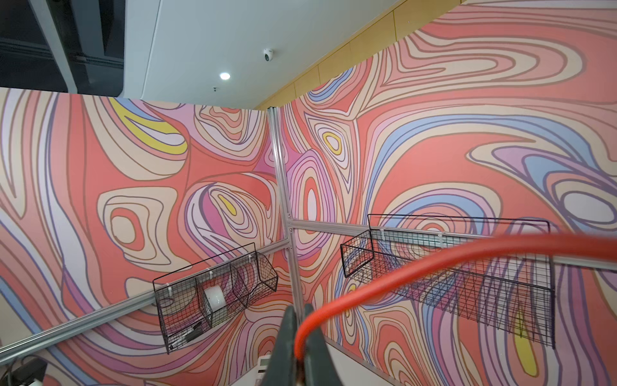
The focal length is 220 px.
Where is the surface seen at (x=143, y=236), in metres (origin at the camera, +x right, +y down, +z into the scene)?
(-0.475, 0.129, 0.673)

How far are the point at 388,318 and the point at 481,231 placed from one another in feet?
1.28

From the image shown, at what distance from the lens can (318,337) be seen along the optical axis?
0.237 ft

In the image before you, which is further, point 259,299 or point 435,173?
point 259,299

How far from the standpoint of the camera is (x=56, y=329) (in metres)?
0.54

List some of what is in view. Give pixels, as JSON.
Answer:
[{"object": "orange cable", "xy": [550, 243]}]

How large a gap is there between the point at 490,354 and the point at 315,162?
0.71 m

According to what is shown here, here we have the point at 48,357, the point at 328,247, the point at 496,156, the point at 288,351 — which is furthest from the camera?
the point at 328,247

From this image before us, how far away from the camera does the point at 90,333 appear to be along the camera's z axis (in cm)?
58.4

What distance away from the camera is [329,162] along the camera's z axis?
0.81 metres

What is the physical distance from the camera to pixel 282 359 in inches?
2.53

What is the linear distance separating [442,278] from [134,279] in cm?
87.9

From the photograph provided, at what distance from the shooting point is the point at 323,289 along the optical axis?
3.022 ft

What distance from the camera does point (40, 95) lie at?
55.7cm

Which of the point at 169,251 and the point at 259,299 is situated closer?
the point at 169,251

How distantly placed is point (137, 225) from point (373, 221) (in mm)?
742

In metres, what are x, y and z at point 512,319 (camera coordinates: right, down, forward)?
(0.478, 0.263, 0.476)

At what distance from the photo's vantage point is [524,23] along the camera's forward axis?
411 millimetres
